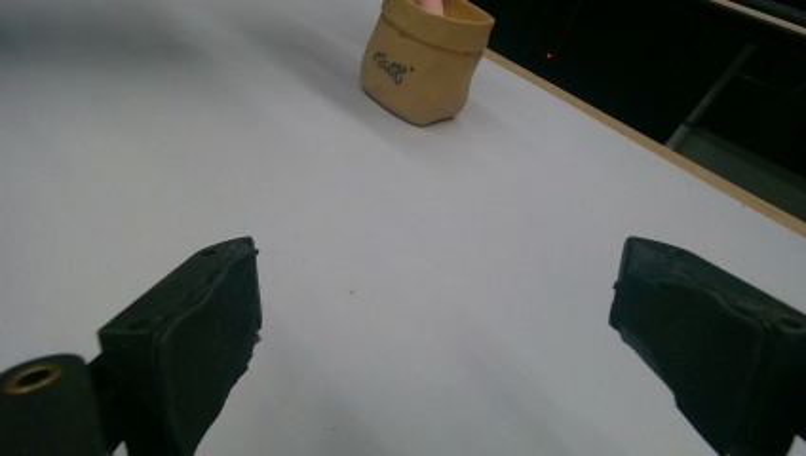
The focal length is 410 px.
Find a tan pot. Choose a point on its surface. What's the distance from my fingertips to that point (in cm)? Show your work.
Where the fingertips would meet: pixel (435, 251), depth: about 11.2 cm
Tan pot: pixel (426, 46), depth: about 27.0 cm
Forward = object depth - fingertip depth = 27.0 - 11.2 = 15.8 cm
Right of the fingertips: about 0.7 cm
Down from the fingertips: about -12.5 cm
Total distance = sqrt(forward^2 + right^2 + down^2) = sqrt(15.8^2 + 0.7^2 + (-12.5)^2) = 20.2 cm
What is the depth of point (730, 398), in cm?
6.5
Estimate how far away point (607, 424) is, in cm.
16.1
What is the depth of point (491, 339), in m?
0.178
